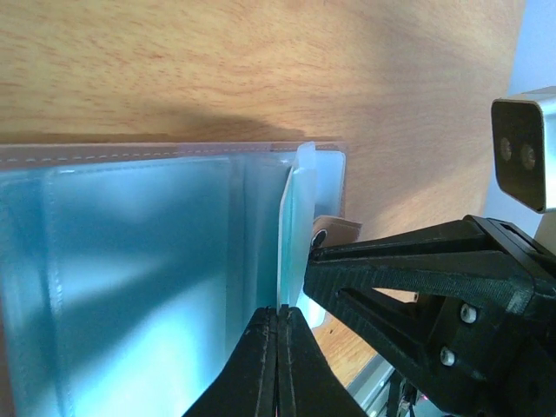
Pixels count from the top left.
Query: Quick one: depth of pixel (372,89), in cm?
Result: 18.9 cm
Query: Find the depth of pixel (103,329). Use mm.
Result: 90 mm
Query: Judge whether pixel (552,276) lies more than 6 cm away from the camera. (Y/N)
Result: Y
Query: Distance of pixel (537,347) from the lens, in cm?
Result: 11.3 cm
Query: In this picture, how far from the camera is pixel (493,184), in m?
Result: 0.574 m
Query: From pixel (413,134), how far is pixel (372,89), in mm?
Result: 77 mm
